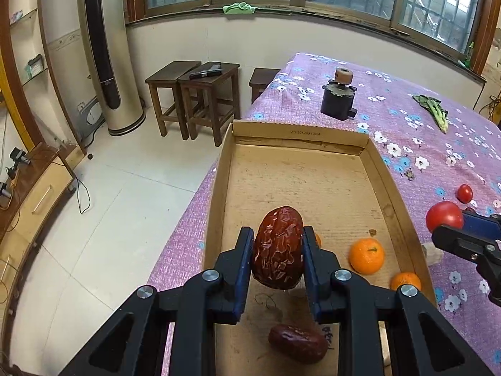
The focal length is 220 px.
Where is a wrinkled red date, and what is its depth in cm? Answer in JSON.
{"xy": [278, 254], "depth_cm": 10.0}
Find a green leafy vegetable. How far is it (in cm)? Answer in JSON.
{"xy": [429, 103], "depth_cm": 49.1}
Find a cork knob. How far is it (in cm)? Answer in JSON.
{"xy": [343, 75], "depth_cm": 35.5}
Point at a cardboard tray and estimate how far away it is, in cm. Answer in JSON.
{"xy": [331, 174], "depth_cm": 28.8}
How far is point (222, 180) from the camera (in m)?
0.232
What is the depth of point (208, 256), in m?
0.166
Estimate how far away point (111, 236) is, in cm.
93.6
